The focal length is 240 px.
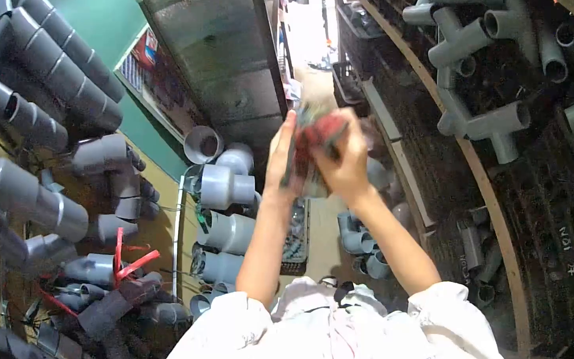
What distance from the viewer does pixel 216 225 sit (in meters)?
0.74

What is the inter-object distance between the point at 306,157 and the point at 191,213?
0.65m

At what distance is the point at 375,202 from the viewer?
0.31 meters

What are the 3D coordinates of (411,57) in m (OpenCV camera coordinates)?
(0.264, -0.259, 0.422)

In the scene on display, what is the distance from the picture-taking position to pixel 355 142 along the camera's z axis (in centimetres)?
27.1

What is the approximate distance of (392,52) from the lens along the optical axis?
2.084 feet

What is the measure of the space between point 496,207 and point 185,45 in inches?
35.92

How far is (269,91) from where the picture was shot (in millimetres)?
814

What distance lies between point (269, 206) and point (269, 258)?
3.22 inches

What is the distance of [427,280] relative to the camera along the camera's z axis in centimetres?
28.3

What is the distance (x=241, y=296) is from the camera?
0.30 metres

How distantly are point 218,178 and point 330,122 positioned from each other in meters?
0.53

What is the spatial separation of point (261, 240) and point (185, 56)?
2.368 ft

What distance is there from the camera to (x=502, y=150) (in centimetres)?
21.0

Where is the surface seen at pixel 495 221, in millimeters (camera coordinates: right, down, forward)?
(309, 68, 259)

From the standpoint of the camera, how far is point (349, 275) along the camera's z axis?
3.826 feet

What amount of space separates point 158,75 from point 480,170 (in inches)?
38.22

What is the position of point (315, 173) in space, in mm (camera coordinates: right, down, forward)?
(35, -7, 294)
